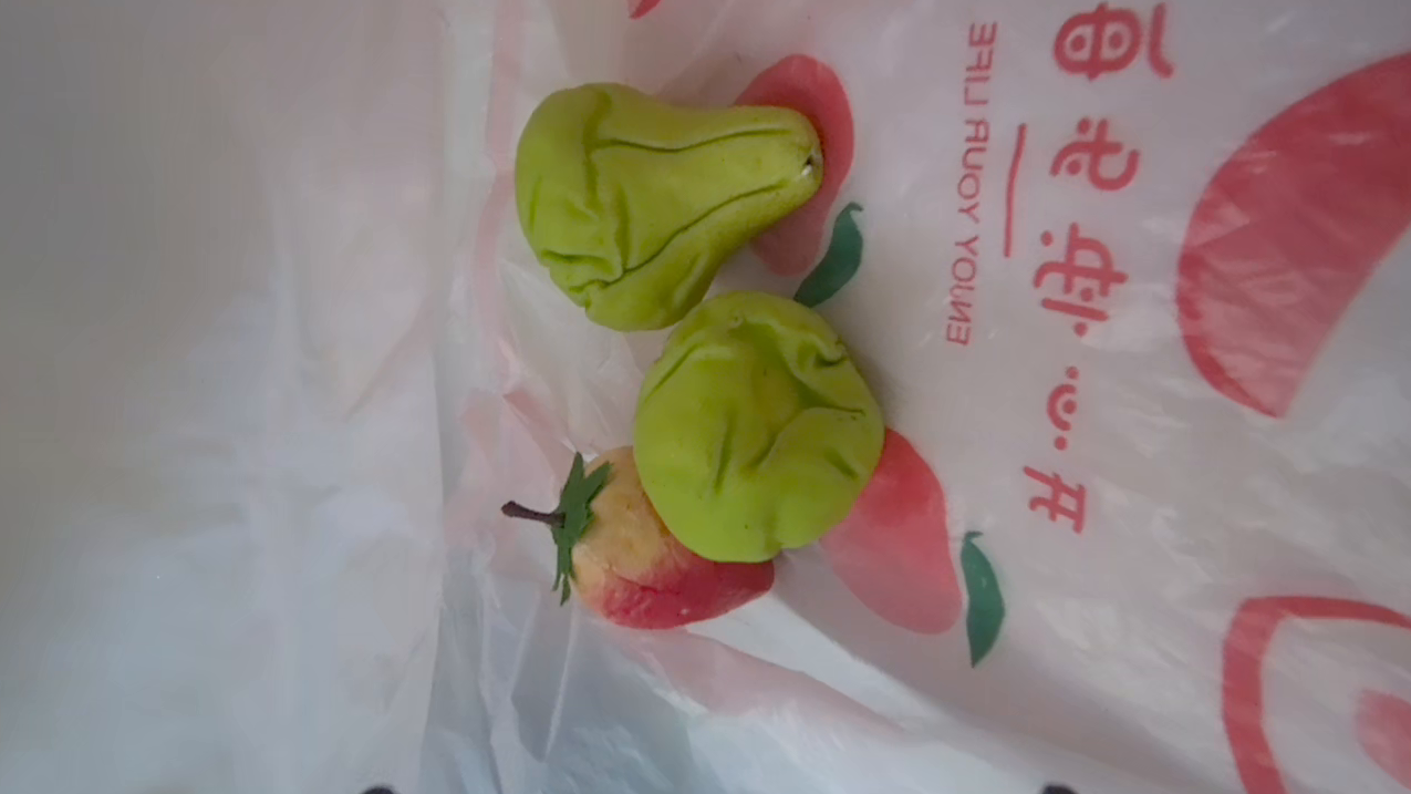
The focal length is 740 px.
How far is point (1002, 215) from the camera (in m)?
0.162
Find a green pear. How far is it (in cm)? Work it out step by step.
Pixel: (651, 185)
Endpoints: (516, 192), (766, 228)
Apparent size = √((766 - 516)² + (228 - 192)²) = 253 px
Physical size ≈ 6.5 cm
Distance from the camera = focal length × physical size / apparent size = 740 × 6.5 / 253 = 19.0 cm
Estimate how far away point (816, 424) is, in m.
0.182
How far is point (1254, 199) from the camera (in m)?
0.127
